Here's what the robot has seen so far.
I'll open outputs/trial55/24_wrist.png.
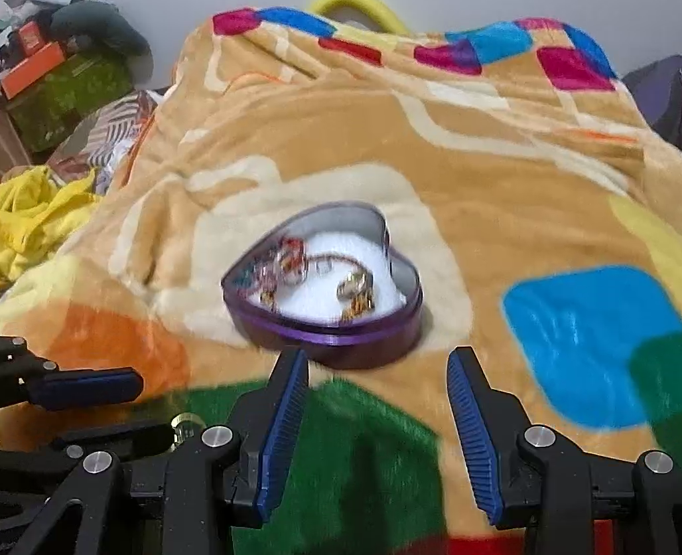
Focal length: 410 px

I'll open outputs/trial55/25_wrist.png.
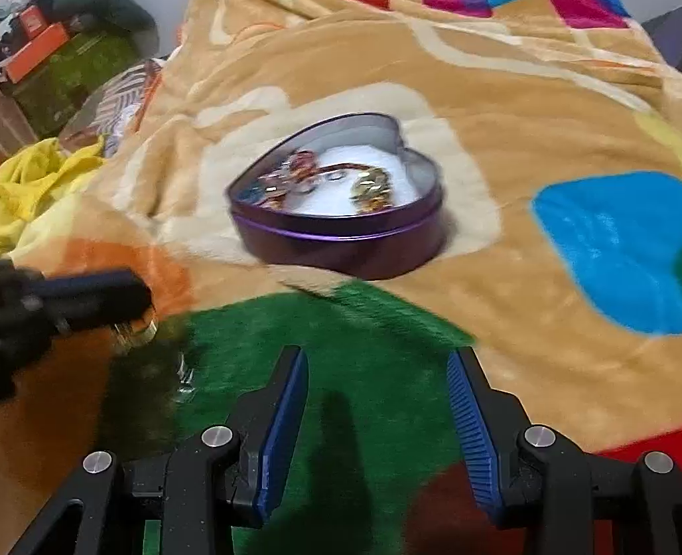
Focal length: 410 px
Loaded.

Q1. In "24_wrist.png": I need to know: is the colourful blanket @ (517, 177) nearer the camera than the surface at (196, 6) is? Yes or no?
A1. Yes.

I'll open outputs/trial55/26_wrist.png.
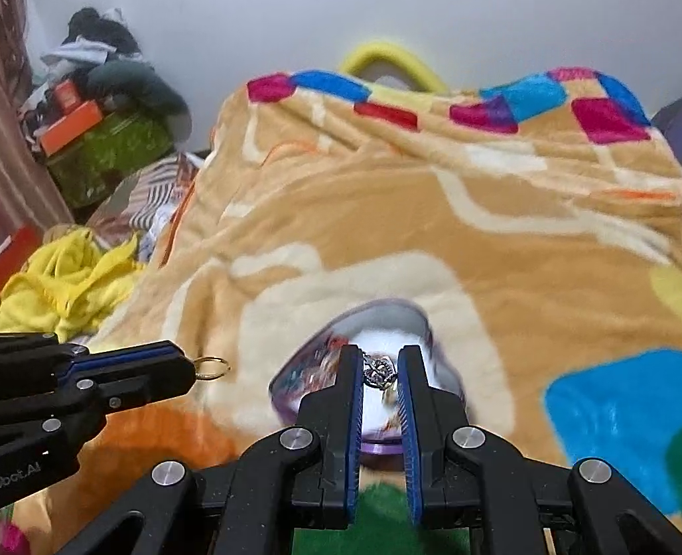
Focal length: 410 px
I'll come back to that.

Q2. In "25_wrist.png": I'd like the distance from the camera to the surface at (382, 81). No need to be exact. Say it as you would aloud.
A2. Twenty-seven centimetres.

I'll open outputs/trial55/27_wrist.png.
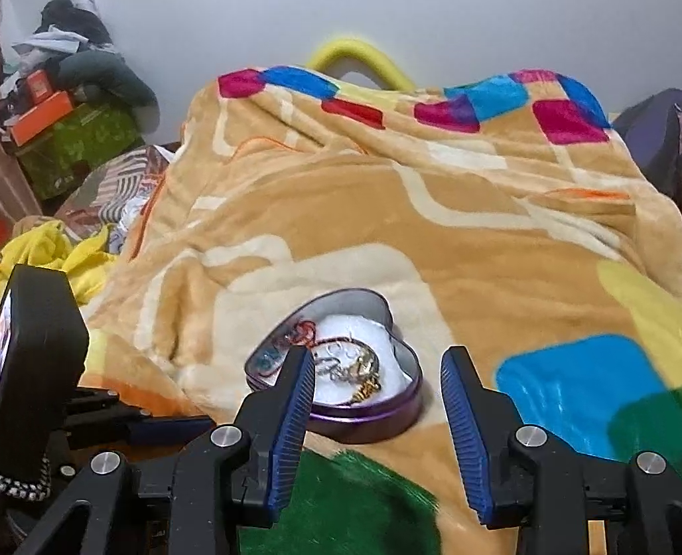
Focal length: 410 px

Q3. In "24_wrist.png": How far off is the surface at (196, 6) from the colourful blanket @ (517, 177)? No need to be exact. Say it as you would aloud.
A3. One hundred fifty-three centimetres.

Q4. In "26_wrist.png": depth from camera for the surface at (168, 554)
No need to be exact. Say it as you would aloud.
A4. Five centimetres.

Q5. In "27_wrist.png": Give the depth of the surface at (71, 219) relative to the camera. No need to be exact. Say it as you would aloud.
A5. Ninety-seven centimetres.

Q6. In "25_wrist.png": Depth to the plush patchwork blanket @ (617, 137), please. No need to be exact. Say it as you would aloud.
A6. Nineteen centimetres.

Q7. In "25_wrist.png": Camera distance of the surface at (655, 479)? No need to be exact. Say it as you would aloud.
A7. Five centimetres.

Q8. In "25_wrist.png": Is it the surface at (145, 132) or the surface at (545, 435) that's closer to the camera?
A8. The surface at (545, 435).

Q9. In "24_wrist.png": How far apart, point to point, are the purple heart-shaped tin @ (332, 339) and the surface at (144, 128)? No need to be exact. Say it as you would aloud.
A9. Sixty-one centimetres.

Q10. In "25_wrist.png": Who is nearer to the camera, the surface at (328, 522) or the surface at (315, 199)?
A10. The surface at (328, 522).

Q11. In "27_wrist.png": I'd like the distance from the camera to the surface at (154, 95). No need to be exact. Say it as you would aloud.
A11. One hundred fifty-four centimetres.

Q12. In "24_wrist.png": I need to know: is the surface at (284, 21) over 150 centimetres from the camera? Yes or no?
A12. No.

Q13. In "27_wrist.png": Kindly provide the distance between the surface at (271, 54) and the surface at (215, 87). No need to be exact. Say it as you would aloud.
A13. Eighty-one centimetres.

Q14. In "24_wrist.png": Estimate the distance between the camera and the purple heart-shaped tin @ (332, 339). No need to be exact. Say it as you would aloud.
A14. Eighteen centimetres.

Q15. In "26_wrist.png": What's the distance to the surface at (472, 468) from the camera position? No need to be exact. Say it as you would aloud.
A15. Seven centimetres.

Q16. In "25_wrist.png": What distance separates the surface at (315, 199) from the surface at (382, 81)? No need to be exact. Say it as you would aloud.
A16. Thirteen centimetres.

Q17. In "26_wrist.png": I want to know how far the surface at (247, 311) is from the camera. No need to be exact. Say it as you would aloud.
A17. Thirty-one centimetres.

